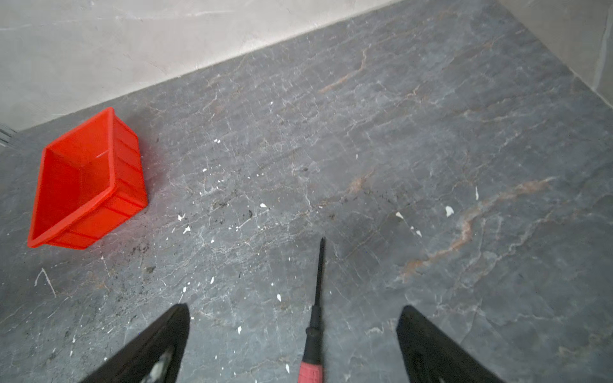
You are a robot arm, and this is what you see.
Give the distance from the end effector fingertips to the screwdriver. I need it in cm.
12.9

